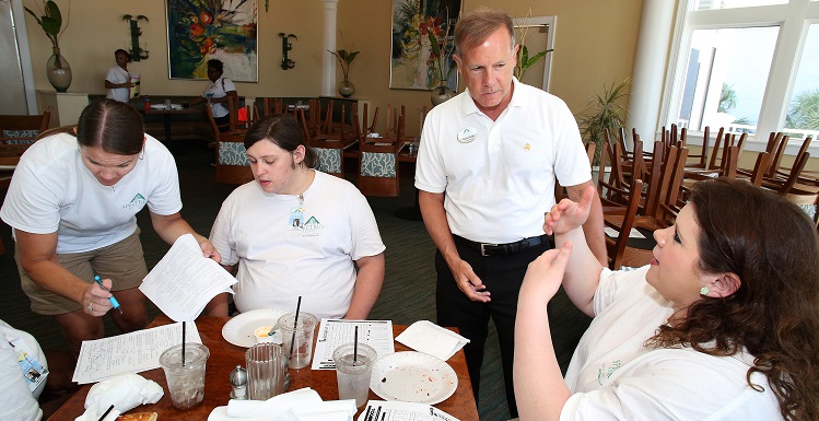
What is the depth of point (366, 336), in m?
1.38
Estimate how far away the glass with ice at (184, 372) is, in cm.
106.0
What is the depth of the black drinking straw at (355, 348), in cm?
110.8
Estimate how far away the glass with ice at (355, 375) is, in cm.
109.3
